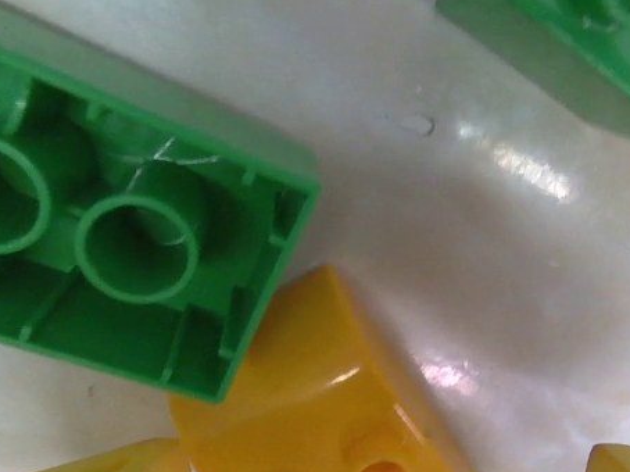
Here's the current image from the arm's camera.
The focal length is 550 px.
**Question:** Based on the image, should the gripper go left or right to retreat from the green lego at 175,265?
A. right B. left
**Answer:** A.

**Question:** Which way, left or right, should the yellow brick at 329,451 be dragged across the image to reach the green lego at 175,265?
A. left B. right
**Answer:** A.

